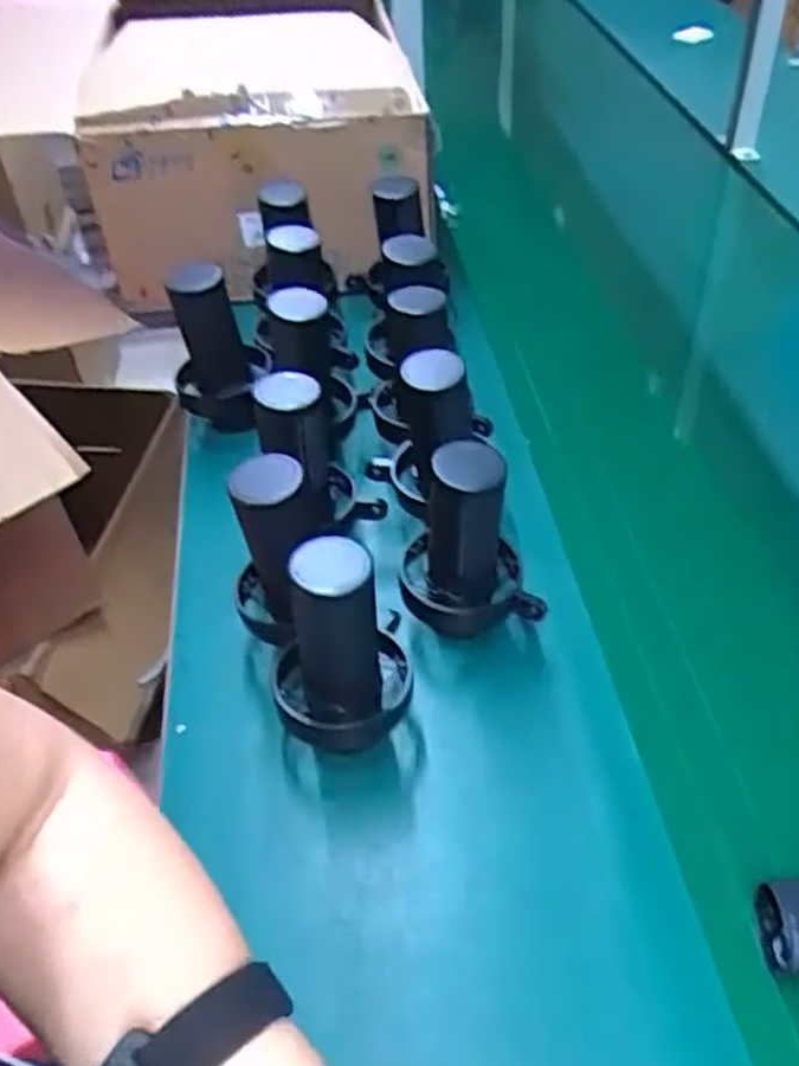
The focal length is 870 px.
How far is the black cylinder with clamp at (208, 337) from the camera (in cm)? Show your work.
Opposite edges: (208, 263), (226, 431)
Real size ≈ 15.9 cm
Size in pixels = √((226 − 208)² + (431 − 263)²) = 169 px
Distance = focal length × real size / size in pixels = 870 × 15.9 / 169 = 81.9 cm
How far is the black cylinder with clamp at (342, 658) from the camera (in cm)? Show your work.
Opposite edges: (357, 542), (330, 752)
Real size ≈ 14.5 cm
Size in pixels = √((357 − 330)² + (752 − 542)²) = 212 px
Distance = focal length × real size / size in pixels = 870 × 14.5 / 212 = 59.5 cm
